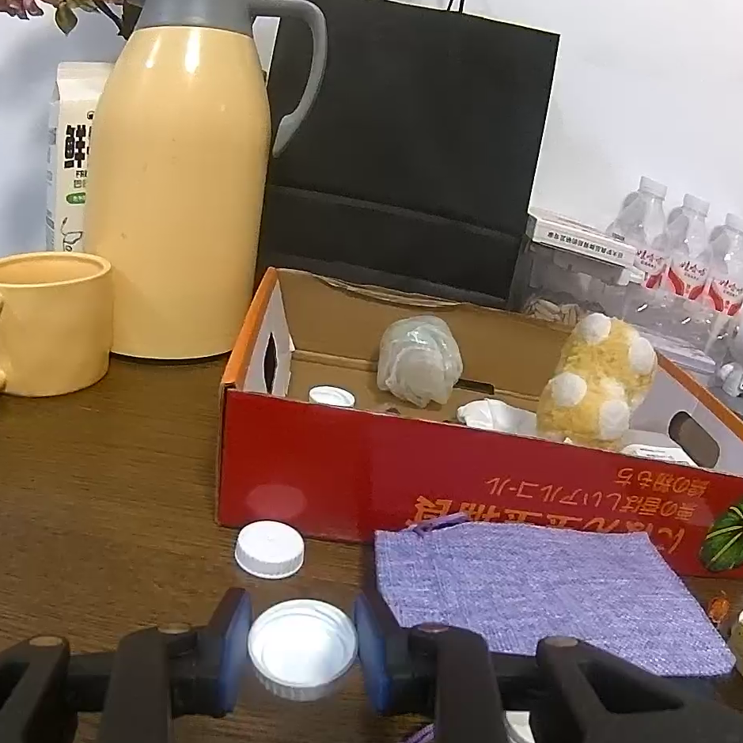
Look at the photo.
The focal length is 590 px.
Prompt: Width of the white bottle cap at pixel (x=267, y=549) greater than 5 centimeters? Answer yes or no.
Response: No.

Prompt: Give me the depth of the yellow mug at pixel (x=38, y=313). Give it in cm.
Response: Looks like 32 centimeters.

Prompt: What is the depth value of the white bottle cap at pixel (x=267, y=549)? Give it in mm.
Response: Roughly 246 millimeters.

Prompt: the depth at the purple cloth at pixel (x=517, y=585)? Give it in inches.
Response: It's about 9 inches away.

